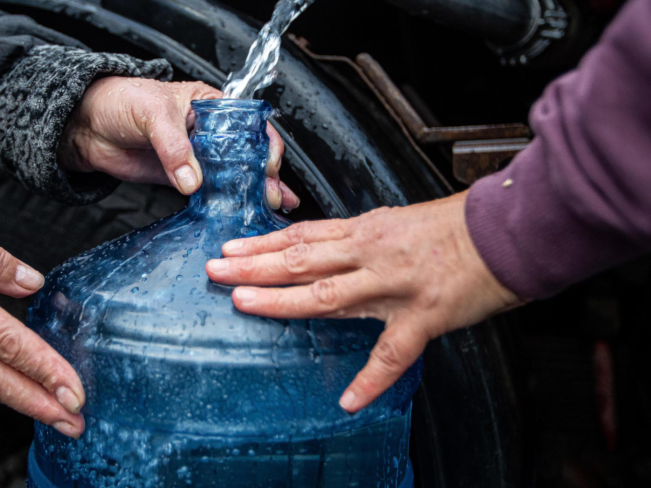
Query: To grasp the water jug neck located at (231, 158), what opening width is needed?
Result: 0.048 m
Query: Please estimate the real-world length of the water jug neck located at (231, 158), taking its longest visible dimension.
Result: 0.080 m
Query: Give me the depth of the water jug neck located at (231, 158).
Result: 0.612 m
